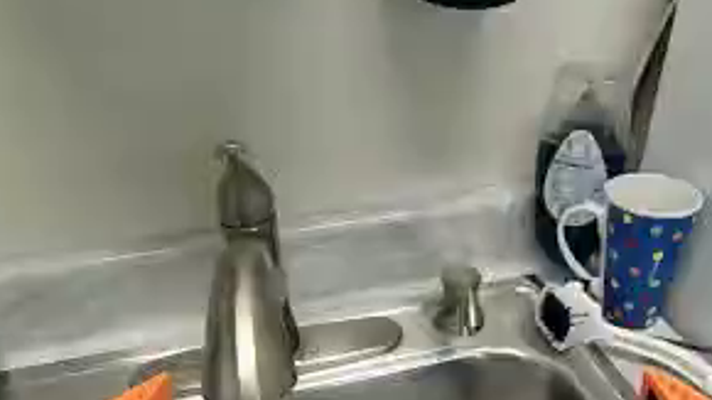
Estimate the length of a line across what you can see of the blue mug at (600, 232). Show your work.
Physical size ≈ 12.2 cm
Opposite edges: (558, 216), (677, 263)
Apparent size = √((677 − 558)² + (263 − 216)²) = 128 px
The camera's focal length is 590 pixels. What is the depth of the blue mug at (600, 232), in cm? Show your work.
Distance = focal length × physical size ÷ apparent size = 590 × 12.2 ÷ 128 = 56.2 cm
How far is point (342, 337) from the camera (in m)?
0.592
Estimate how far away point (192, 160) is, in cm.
56.1
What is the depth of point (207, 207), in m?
0.588
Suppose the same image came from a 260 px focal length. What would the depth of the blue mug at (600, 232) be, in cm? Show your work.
Distance = focal length × physical size ÷ apparent size = 260 × 12.2 ÷ 128 = 24.8 cm
